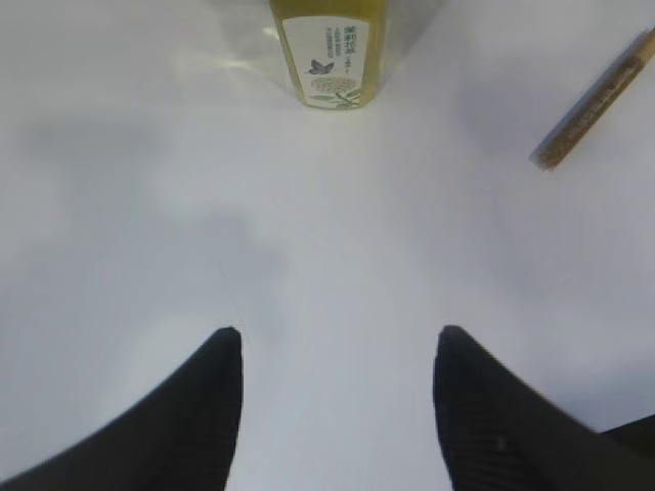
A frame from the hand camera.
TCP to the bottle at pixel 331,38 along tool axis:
6.9 inches
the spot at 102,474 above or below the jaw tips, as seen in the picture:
below
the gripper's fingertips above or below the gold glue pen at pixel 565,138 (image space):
below
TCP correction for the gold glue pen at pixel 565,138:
right: 6.3 inches and up: 0.2 inches
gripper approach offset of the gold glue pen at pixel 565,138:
9.7 inches
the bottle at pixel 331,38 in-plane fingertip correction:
left: 0.1 inches and up: 2.8 inches
